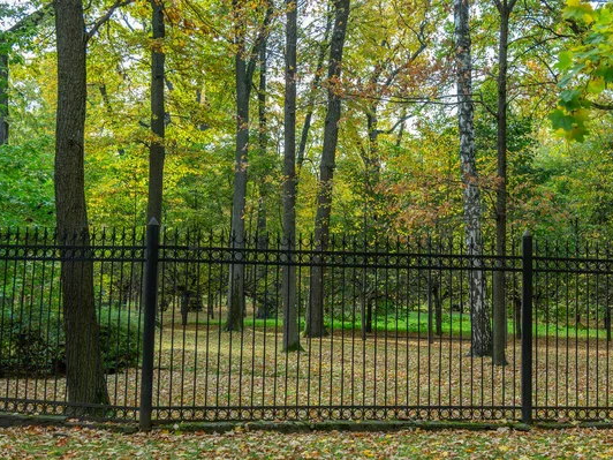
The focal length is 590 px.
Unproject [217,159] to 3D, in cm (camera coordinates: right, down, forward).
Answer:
(-319, -251, 2129)

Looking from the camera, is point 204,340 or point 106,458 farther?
point 204,340

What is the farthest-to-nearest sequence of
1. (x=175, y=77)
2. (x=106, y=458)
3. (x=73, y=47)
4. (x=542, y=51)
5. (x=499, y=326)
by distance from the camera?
(x=175, y=77), (x=542, y=51), (x=499, y=326), (x=73, y=47), (x=106, y=458)

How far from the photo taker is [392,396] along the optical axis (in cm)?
967

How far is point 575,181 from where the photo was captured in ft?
73.4

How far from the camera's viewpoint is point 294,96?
50.1 ft

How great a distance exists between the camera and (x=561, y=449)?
6.21 meters

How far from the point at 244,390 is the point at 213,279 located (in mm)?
17774

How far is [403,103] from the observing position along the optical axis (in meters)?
12.4

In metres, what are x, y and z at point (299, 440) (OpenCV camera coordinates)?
(-0.08, 2.31, 6.51)

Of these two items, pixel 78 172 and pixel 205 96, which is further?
pixel 205 96

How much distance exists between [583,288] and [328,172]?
10.7 m

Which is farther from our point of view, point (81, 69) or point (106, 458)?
point (81, 69)

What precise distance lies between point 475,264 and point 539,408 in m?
6.55

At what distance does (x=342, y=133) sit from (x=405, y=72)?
39.5 feet

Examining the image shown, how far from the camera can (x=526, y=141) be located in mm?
19877

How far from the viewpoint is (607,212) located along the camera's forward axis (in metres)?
24.3

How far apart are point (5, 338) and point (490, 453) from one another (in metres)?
8.19

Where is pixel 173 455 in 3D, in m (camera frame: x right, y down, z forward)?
(-1.32, 2.25, 5.94)

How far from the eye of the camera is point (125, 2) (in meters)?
9.78

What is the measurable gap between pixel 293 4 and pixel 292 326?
7847 mm

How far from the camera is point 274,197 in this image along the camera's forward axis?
24299 millimetres

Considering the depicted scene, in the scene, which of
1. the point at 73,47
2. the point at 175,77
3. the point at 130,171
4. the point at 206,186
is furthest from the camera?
the point at 206,186
